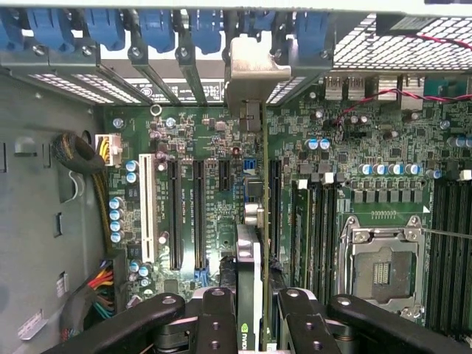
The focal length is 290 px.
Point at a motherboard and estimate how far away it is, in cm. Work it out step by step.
Location: (355, 176)
Endpoints: (110, 193), (466, 215)
Apparent span = √((466 - 110)² + (215 - 193)²) = 357 px
True span ≈ 30.3 cm
Distance = focal length × true span / apparent span = 290 × 30.3 / 357 = 24.6 cm
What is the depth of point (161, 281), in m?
0.244
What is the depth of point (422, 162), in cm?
24.5
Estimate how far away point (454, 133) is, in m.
0.245
